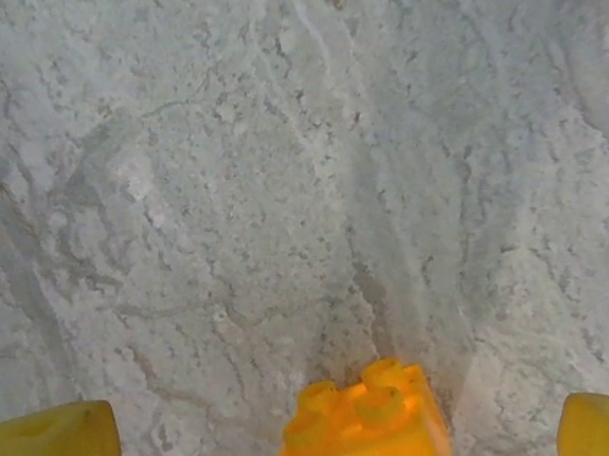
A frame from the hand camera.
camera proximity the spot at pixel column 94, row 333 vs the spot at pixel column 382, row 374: the spot at pixel column 382, row 374
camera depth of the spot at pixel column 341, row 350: 13.4 centimetres
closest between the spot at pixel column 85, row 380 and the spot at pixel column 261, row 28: the spot at pixel column 261, row 28
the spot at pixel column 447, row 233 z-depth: 12.6 centimetres
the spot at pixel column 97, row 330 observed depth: 14.5 centimetres
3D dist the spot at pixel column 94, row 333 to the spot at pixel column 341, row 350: 6.3 centimetres
